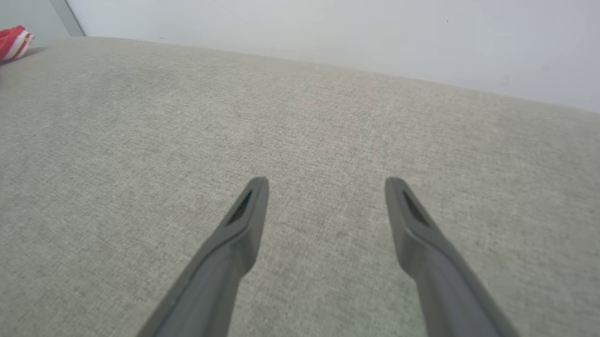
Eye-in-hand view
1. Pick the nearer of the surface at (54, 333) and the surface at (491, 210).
the surface at (54, 333)
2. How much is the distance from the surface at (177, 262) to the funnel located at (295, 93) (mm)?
no funnel in view
